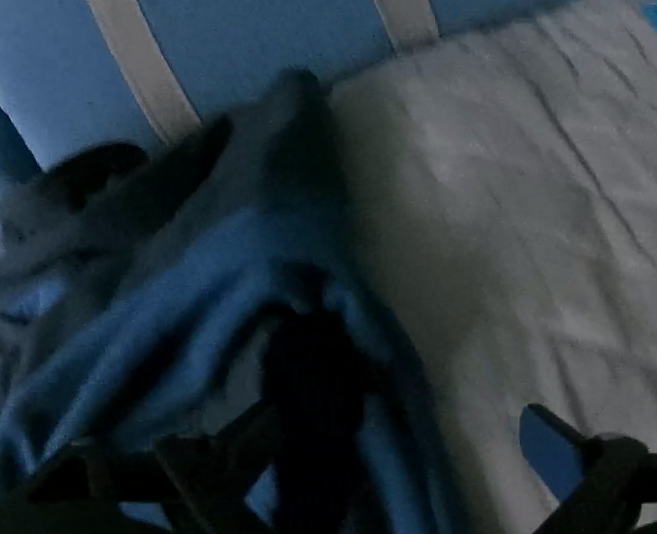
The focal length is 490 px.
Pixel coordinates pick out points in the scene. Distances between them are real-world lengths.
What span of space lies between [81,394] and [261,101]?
23.0 cm

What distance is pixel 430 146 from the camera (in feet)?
0.954

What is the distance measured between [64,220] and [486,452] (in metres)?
0.342

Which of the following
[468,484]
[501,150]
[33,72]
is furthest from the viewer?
[33,72]

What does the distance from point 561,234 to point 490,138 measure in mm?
83

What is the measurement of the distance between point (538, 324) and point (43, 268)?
0.373m

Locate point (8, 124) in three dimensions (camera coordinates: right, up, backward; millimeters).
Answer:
(-347, 153, -424)

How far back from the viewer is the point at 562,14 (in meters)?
0.328

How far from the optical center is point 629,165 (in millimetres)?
224

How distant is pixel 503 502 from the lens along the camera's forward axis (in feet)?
0.549

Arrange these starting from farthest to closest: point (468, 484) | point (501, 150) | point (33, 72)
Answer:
point (33, 72) → point (501, 150) → point (468, 484)

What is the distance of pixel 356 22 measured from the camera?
354 mm

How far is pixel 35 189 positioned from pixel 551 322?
0.378m

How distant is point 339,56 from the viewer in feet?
1.223

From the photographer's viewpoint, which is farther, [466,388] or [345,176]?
[345,176]

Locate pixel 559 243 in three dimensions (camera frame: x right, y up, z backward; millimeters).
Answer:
(112, 13, -218)

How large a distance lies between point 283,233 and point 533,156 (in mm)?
149

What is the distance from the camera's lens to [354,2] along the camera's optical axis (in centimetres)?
34.4

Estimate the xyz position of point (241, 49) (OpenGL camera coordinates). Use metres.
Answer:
(-0.075, 0.177, -0.368)

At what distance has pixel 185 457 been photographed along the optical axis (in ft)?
0.289

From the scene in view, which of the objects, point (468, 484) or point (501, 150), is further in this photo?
point (501, 150)

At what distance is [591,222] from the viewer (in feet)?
0.710
